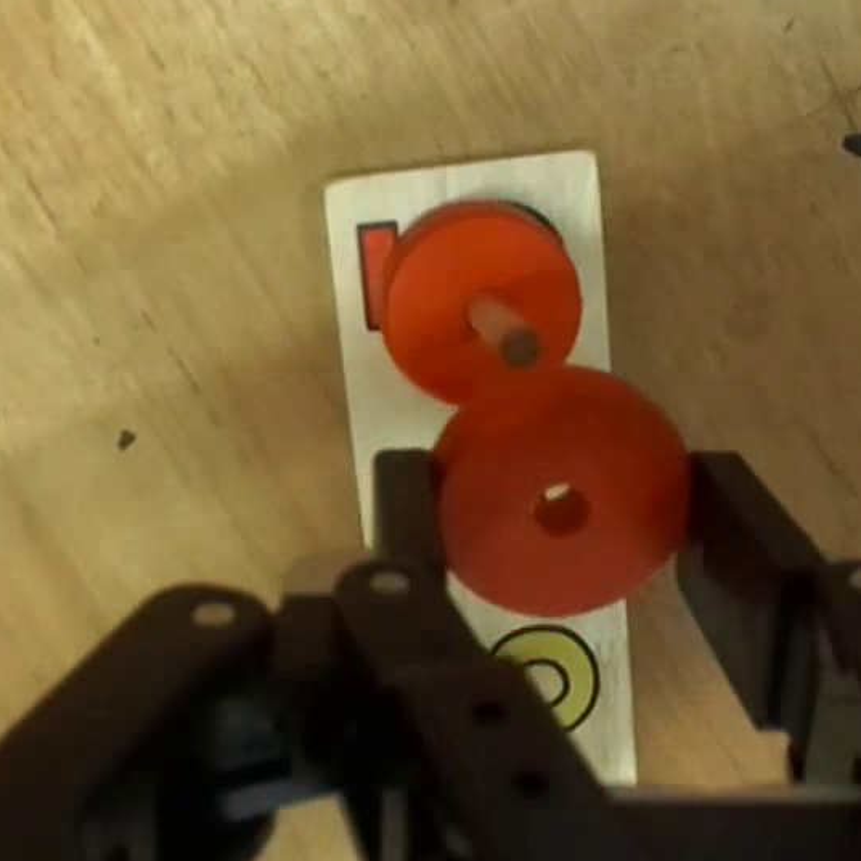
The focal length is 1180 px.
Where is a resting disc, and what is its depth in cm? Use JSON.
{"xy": [442, 280], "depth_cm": 22.4}
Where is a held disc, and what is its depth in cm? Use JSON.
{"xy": [577, 571], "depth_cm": 16.6}
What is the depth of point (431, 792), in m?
0.090
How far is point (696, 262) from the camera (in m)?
0.244
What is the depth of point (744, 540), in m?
0.142
